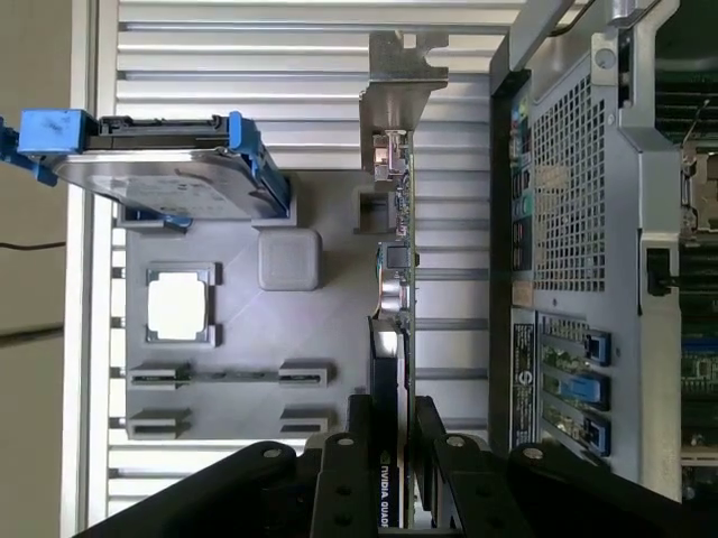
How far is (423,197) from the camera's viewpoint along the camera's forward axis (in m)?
0.35

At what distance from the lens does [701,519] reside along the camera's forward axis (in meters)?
0.08

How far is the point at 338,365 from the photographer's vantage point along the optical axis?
0.34 metres

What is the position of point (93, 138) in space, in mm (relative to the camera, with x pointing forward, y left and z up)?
(197, 119, 61)

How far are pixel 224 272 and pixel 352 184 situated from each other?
0.12 metres

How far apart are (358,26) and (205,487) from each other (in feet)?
1.18

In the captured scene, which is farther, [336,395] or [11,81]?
[11,81]

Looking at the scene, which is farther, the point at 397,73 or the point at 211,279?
the point at 211,279

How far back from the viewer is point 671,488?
177 mm

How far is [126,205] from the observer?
0.30 metres

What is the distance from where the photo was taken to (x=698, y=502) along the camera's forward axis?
31.9 cm

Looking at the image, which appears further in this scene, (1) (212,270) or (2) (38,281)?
(2) (38,281)

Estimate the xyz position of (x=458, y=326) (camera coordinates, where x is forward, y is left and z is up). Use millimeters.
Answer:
(349, -78, -42)

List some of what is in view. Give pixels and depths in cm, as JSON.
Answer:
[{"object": "gpu", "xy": [393, 281], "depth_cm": 16.2}, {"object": "square CPU chip", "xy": [177, 306], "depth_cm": 32.8}]

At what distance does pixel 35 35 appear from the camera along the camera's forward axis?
47.34 inches

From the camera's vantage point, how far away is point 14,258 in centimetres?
118.8

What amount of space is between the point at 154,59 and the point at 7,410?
126.6 centimetres

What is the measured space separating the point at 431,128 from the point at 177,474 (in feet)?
1.12
